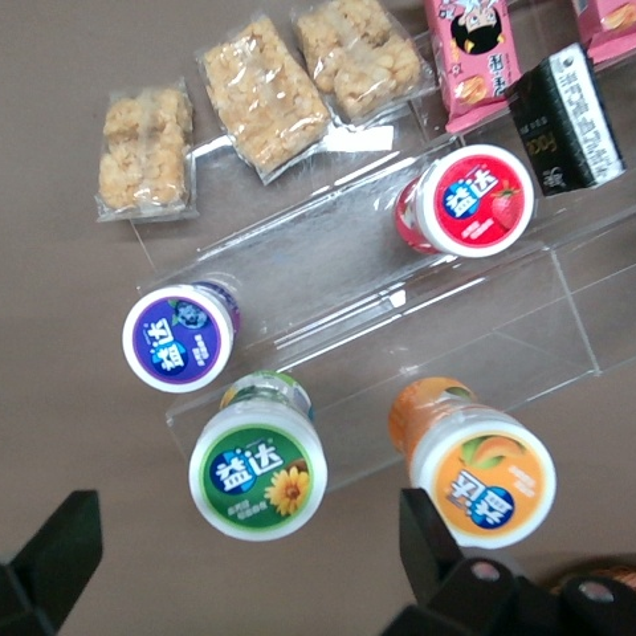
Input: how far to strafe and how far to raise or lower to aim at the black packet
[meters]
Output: Translate 0.153 m to the right and 0.152 m up.
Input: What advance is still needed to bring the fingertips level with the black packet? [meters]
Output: The black packet is 0.137 m ahead.
